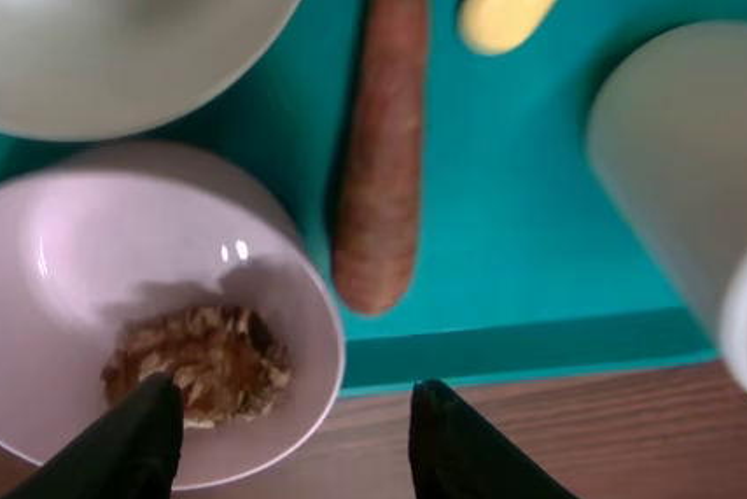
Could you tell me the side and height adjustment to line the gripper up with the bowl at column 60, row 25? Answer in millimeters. 60 mm to the left and 49 mm up.
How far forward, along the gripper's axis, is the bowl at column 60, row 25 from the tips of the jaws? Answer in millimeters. 78 mm.
